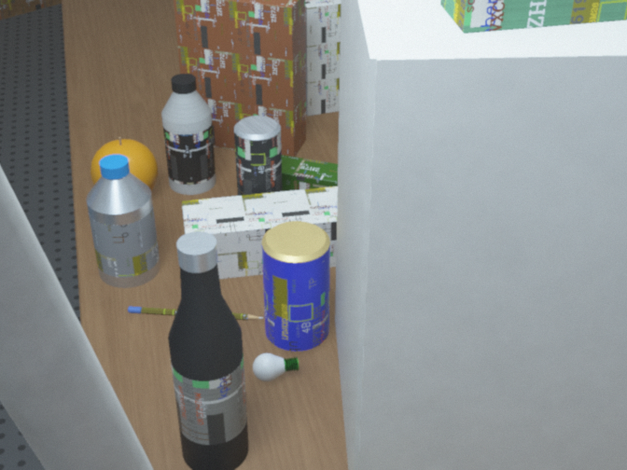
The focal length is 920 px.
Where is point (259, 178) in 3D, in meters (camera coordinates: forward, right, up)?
(1.048, -0.061, 0.065)

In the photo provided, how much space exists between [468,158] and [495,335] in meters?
0.15

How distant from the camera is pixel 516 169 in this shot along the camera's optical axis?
57.3cm

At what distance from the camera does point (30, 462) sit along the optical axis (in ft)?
6.53

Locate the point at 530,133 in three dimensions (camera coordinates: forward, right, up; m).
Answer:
(0.558, 0.132, 0.062)

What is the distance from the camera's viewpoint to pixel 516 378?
2.231ft

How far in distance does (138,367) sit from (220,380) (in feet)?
0.66

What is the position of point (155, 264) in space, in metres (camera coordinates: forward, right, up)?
(1.021, -0.177, -0.033)

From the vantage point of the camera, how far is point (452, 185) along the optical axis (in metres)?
0.58

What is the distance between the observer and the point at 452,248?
0.61m

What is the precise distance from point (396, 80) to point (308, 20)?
74.4 centimetres

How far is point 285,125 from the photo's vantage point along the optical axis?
1207 millimetres

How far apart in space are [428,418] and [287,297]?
0.23 metres

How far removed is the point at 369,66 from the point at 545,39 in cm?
10.9

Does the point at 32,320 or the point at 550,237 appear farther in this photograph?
the point at 550,237

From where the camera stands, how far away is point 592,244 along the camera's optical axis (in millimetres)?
610

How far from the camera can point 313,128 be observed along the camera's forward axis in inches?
51.36

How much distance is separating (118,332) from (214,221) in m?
0.16

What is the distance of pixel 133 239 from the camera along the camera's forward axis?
38.50 inches
